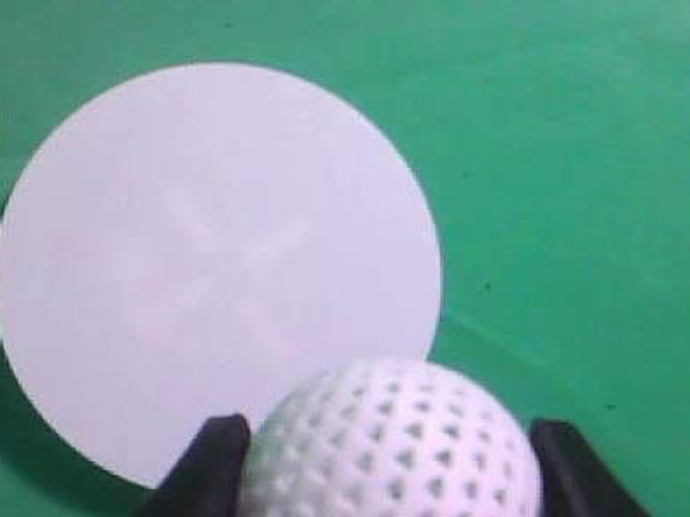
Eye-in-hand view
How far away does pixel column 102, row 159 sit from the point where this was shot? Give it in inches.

9.5 inches.

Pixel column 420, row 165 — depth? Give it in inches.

9.7 inches.

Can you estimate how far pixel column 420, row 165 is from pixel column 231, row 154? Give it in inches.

2.1 inches.

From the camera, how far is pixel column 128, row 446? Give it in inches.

9.2 inches.

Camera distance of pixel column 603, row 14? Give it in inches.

9.8 inches.

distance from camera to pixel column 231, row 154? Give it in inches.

9.6 inches.

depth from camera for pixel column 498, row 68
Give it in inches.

9.8 inches.

